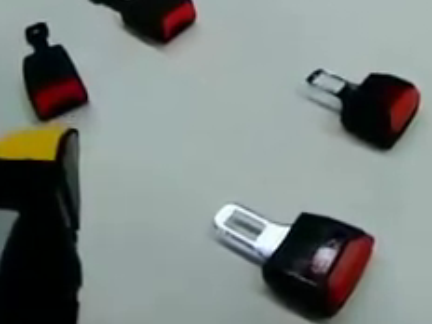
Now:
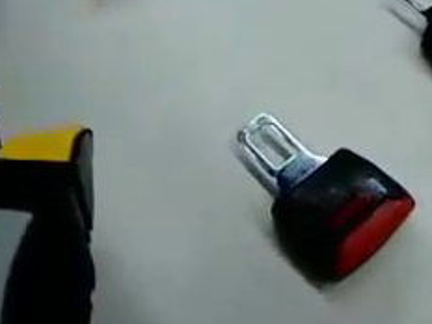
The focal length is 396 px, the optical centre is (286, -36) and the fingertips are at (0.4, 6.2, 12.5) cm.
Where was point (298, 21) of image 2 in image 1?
[233, 122]
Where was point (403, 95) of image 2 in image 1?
[334, 162]
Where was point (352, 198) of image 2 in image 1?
[325, 247]
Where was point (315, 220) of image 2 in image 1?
[300, 272]
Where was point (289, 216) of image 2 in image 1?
[277, 276]
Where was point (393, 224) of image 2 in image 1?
[363, 260]
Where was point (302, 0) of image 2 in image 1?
[231, 104]
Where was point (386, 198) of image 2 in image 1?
[350, 240]
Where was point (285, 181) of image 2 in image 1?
[264, 250]
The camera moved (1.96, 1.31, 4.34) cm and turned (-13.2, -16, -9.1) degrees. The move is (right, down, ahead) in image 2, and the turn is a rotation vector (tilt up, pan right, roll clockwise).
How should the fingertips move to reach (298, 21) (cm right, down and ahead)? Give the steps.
Same point in image 1: (233, 122)
Lens distortion: too large to triangulate
Depth ≈ 25.3 cm
Right of the camera = (x - centre x) · depth / focal length = (298 - 286) · 25.3 / 396 = 0.8 cm
Down from the camera = (y - centre y) · depth / focal length = (21 - (-36)) · 25.3 / 396 = 3.6 cm
Offset = (right, down, depth) - fingertips = (0.8, 3.6, 25.3) - (0.4, 6.2, 12.5) = (0.4, -2.6, 12.8) cm
Is that point where the fingertips would close? no
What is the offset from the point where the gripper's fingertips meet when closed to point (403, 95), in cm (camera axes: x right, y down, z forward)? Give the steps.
Same point in image 1: (334, 162)
Lens distortion: too large to triangulate
Depth ≈ 20.6 cm
Right of the camera ≈ 6.5 cm
Down from the camera ≈ 7.3 cm
Offset = (right, down, depth) - fingertips = (6.5, 7.3, 20.6) - (0.4, 6.2, 12.5) = (6.1, 1.1, 8.1) cm
Is that point where the fingertips would close? no
